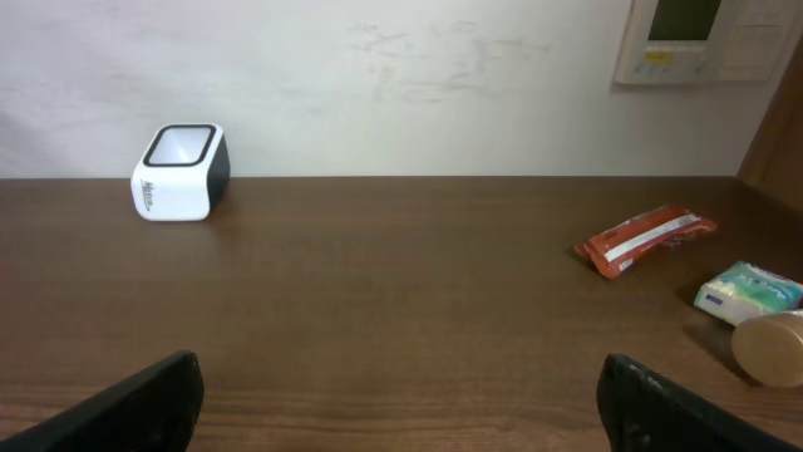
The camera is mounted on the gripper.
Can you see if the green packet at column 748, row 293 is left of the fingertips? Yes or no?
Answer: No
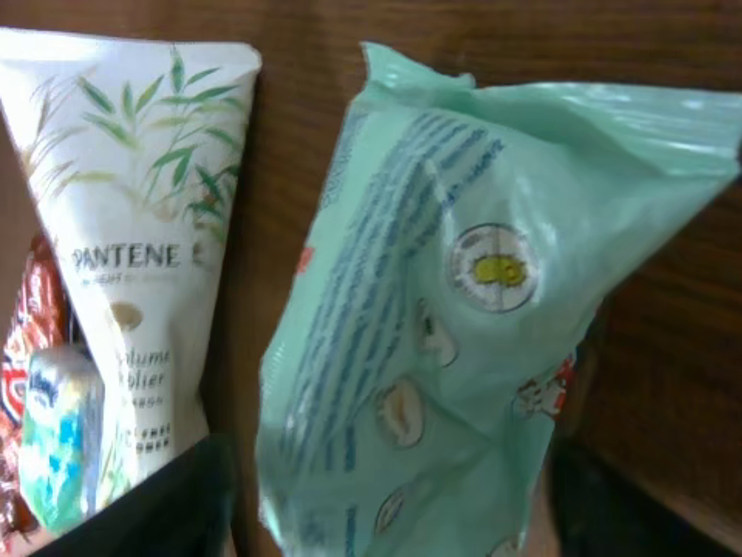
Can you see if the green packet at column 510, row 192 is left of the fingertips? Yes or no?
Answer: No
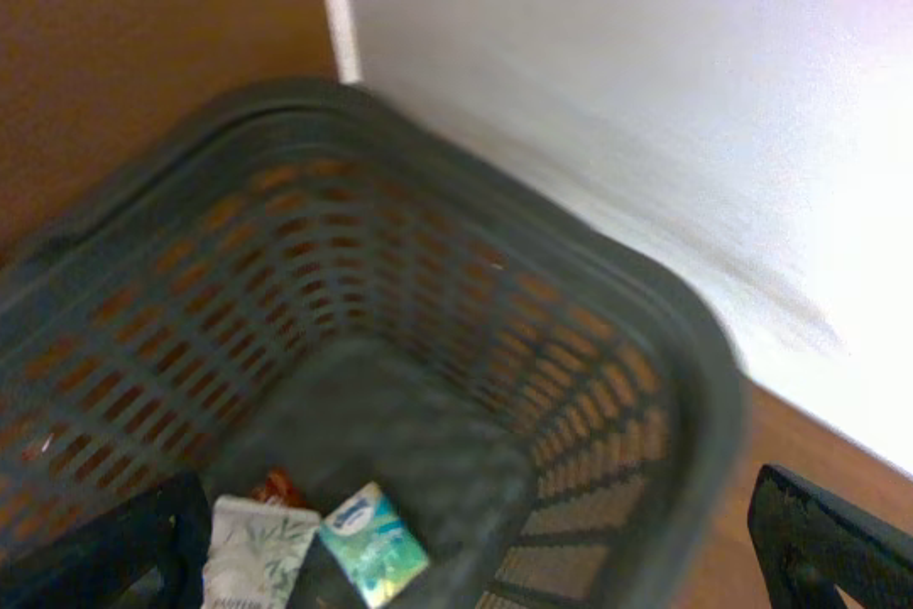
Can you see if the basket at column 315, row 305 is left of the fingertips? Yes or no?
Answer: Yes
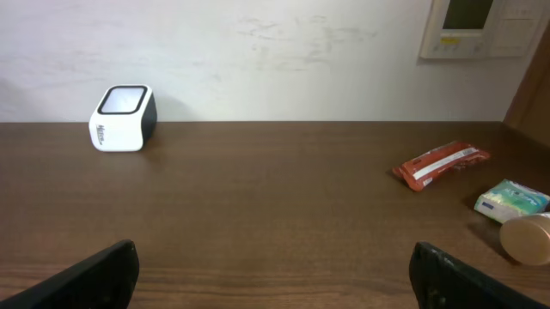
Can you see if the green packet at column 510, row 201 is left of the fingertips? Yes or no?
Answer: No
